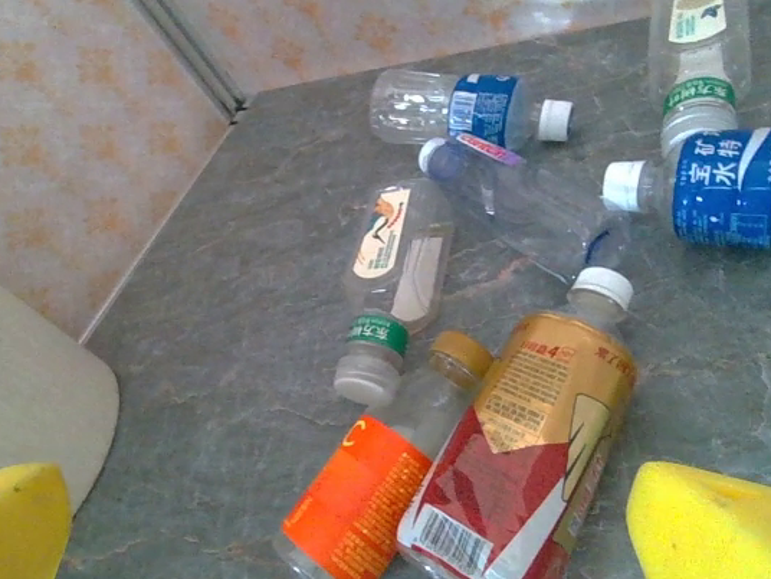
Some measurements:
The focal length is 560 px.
<question>If the green-banded bottle located at (x=391, y=275) is nudged a bit to the right in the camera view, does the horizontal gap between it and the red-and-gold bottle located at (x=528, y=477) shrink?</question>
<answer>Yes.</answer>
<question>Zoomed in at the top of this image and scrolling down, which of the red-and-gold bottle located at (x=528, y=477) or the green-banded bottle located at (x=391, y=275) comes into view first?</question>
<answer>The green-banded bottle.</answer>
<question>From the camera's view, to catch the red-and-gold bottle located at (x=528, y=477) before it topples sideways into the orange-labelled bottle located at (x=363, y=506), put the support on its left or right side?</question>
<answer>Left.</answer>
<question>If the red-and-gold bottle located at (x=528, y=477) were put where the green-banded bottle located at (x=391, y=275) is and the green-banded bottle located at (x=391, y=275) where the red-and-gold bottle located at (x=528, y=477) is, would the green-banded bottle located at (x=391, y=275) be moving away from the camera?</question>
<answer>No.</answer>
<question>Suppose the lens is sharp at the distance of the red-and-gold bottle located at (x=528, y=477). Is the green-banded bottle located at (x=391, y=275) blurry from being behind the focus or in front of the focus?</question>
<answer>Behind the focus.</answer>
